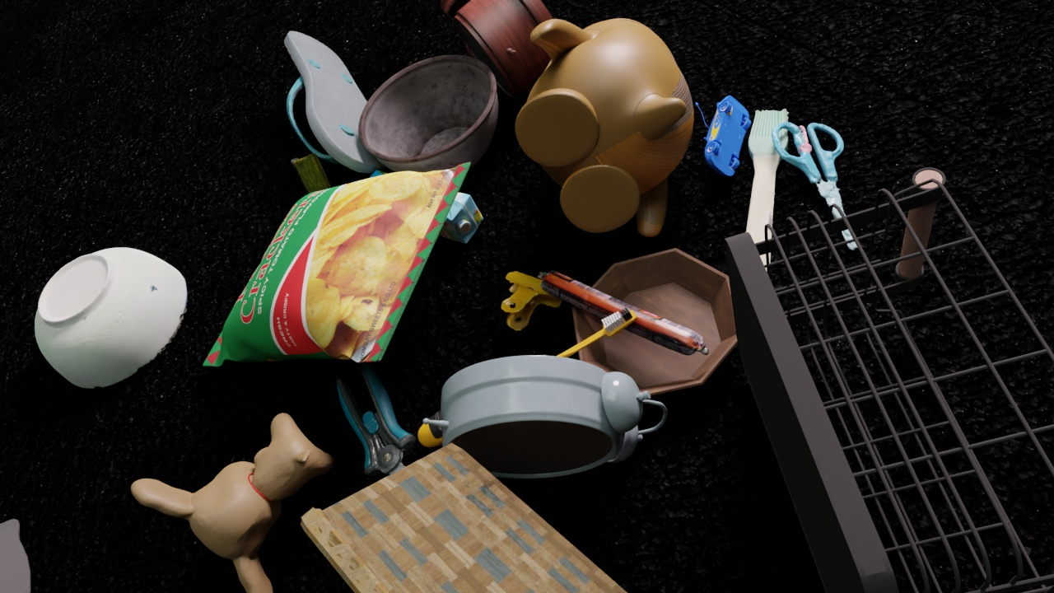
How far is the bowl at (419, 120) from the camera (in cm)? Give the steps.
Edges: (361, 113), (498, 113)
True span across the view ≈ 13.9 cm
Span in pixels = 498 - 361 = 137 px
Focal length ≈ 760 px
Depth = focal length · true span / span in pixels = 760 · 13.9 / 137 = 77.1 cm
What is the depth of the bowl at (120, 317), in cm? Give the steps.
Edges: (35, 317), (182, 317)
True span across the view ≈ 15.0 cm
Span in pixels = 182 - 35 = 147 px
Depth = focal length · true span / span in pixels = 760 · 15.0 / 147 = 77.6 cm
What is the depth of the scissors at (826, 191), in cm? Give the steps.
Edges: (771, 130), (857, 245)
True span across the view ≈ 11.7 cm
Span in pixels = √((857 - 771)² + (245 - 130)²) = 144 px
Depth = focal length · true span / span in pixels = 760 · 11.7 / 144 = 61.8 cm
